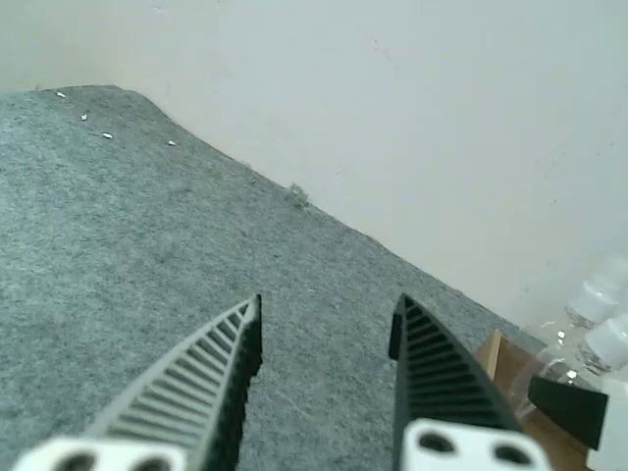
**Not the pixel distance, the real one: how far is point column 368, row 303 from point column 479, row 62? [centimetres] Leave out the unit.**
23.7

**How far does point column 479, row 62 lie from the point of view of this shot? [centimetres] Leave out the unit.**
39.6

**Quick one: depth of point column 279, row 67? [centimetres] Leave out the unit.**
47.1

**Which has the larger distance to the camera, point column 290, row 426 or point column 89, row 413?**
point column 290, row 426

